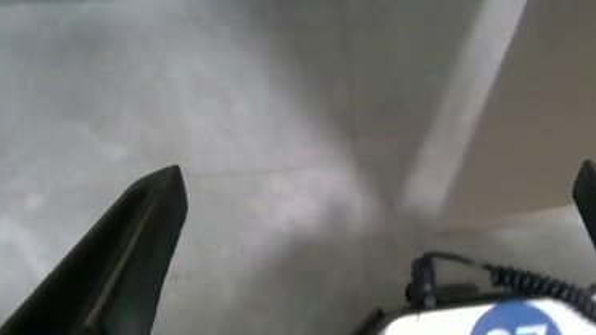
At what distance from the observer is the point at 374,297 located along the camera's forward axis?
72.2 cm

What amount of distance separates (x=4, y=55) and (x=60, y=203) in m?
0.22

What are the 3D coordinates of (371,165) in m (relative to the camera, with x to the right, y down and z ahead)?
(0.104, -0.003, 0.749)

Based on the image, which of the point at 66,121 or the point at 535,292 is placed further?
the point at 66,121

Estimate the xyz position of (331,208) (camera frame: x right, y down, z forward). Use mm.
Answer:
(46, 58, 739)

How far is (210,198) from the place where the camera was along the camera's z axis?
74.0 centimetres

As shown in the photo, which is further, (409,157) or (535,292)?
(409,157)

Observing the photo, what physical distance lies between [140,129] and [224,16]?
198 millimetres

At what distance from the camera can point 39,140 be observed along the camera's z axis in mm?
750

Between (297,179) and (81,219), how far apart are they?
0.30 metres

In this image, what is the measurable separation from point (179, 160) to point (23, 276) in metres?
0.26

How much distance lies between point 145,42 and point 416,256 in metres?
0.48

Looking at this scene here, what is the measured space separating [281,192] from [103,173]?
243mm

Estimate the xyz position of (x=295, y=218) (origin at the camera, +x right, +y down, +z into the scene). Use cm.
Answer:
(-0.4, 7.1, 73.7)

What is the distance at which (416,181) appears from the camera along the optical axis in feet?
2.44

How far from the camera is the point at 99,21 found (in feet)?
2.52

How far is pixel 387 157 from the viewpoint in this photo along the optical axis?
75.1 cm

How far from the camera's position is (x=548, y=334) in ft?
1.50

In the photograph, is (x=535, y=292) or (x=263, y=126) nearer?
(x=535, y=292)

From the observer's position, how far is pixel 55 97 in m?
0.76

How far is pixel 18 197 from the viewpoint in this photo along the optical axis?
0.74 meters
